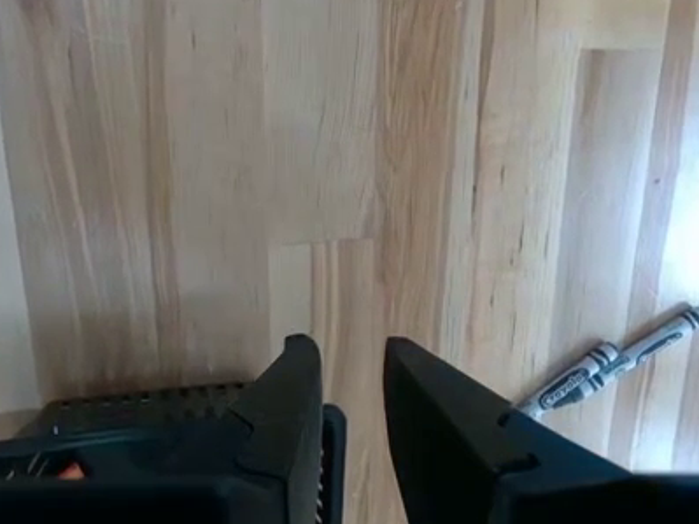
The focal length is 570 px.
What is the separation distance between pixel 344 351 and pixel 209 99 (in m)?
0.12

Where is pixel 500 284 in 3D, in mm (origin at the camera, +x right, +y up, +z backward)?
(67, -10, -260)

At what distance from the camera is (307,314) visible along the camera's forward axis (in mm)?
232

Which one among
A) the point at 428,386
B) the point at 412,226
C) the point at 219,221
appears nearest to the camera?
the point at 428,386

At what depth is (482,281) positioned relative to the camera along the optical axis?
0.26 m

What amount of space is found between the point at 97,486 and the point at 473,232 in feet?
0.74

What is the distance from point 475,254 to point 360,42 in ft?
0.33

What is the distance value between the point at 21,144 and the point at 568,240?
8.94 inches

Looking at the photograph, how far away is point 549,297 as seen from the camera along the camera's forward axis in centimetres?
27.0

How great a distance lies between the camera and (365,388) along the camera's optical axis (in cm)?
24.9

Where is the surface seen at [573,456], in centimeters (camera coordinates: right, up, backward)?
(2.5, -2.2, -6.5)

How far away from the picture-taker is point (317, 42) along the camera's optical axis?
20.7 centimetres

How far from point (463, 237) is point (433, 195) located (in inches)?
0.95

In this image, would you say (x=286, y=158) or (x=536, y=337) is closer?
(x=286, y=158)

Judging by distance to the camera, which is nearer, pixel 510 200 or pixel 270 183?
pixel 270 183

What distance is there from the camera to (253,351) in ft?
0.75

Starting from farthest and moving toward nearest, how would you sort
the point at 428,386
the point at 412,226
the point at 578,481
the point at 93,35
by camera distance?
1. the point at 412,226
2. the point at 93,35
3. the point at 428,386
4. the point at 578,481

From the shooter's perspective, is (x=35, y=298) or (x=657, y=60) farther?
(x=657, y=60)

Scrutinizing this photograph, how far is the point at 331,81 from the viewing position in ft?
0.70

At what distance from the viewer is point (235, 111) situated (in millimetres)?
203

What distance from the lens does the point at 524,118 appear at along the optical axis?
243mm

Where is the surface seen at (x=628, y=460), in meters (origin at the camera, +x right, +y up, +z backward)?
(0.149, -0.107, -0.316)

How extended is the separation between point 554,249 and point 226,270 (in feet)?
0.49
